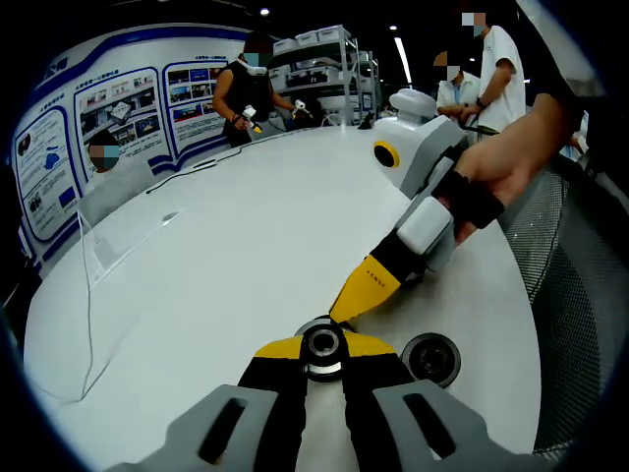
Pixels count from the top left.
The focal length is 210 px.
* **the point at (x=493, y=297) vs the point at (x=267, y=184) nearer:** the point at (x=493, y=297)
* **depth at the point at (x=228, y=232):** 11.0 in
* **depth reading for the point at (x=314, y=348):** 4.6 in
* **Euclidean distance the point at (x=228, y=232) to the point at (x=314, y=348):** 8.8 in
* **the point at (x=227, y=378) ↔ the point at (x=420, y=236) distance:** 6.3 in
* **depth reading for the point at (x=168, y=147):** 60.0 in
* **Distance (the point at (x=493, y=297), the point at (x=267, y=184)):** 17.3 in
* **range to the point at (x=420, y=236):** 4.2 in
